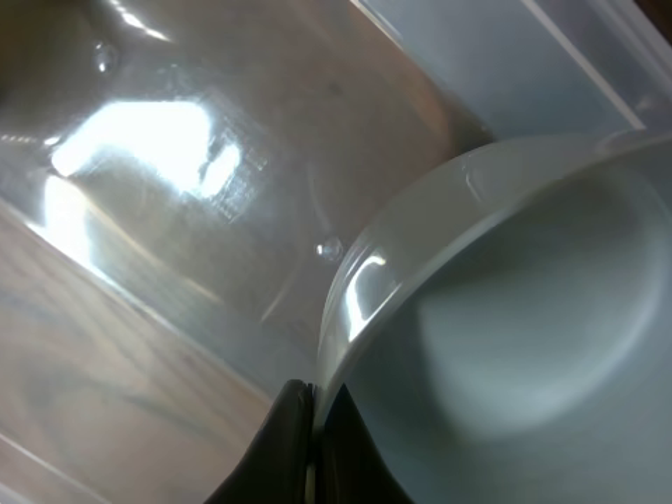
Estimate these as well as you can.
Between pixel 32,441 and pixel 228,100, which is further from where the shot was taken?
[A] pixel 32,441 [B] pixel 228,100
A
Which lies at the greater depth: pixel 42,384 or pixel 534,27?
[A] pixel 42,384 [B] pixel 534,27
A
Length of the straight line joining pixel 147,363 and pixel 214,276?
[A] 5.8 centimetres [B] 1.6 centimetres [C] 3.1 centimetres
A
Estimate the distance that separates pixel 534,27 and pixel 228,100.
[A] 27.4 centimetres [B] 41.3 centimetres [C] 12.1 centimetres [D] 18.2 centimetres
C
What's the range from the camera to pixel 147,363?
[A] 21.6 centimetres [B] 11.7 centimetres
A
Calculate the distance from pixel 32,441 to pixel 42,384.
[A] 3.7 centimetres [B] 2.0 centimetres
A
